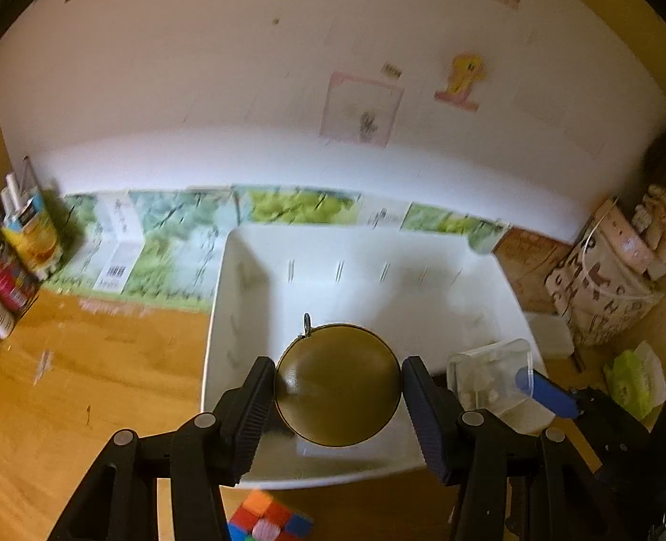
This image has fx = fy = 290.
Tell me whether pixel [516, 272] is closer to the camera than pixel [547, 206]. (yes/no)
no
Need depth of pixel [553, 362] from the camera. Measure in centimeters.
~33.1 cm
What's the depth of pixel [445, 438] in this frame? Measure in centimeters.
~6.5 cm
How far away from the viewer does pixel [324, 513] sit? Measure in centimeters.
~19.3 cm
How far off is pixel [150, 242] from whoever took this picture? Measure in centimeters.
~37.1 cm
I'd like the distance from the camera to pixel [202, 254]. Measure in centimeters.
~37.2 cm
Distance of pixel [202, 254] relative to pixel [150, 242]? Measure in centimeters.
~9.6 cm
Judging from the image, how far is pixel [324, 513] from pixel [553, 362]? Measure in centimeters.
~38.1 cm
